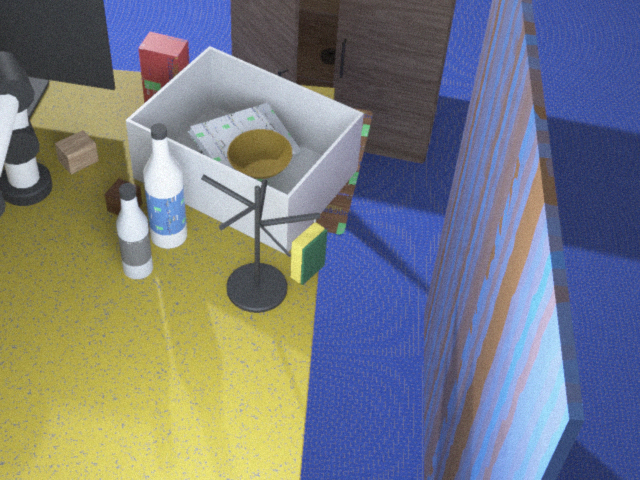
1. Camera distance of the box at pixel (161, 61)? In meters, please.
2.21
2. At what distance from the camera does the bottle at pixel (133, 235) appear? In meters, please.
1.89
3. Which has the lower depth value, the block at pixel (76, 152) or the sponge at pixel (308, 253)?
sponge
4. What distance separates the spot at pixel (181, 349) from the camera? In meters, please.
1.88
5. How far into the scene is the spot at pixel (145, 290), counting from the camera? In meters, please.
1.97
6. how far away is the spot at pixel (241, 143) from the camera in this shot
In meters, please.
2.09
